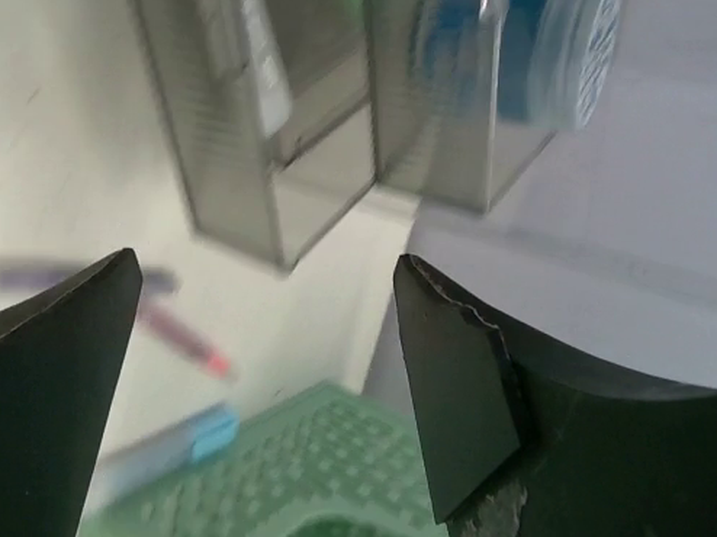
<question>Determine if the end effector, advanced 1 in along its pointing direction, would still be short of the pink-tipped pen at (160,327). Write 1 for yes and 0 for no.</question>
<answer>1</answer>
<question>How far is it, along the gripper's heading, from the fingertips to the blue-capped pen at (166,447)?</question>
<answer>It's 2.2 cm.</answer>
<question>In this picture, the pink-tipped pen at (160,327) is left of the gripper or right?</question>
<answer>My answer: left.</answer>
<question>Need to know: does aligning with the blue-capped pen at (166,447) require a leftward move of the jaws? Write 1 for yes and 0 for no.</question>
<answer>1</answer>
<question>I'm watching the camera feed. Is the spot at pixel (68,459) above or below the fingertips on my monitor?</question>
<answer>The spot at pixel (68,459) appears below the fingertips in the image.</answer>
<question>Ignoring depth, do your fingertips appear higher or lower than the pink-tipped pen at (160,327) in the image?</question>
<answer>The fingertips are higher in the image.</answer>
